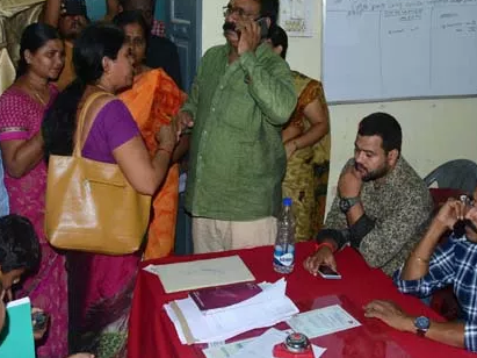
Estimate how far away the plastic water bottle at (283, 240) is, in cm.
239.5
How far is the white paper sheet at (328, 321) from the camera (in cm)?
199.7
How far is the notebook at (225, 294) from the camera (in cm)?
212.9
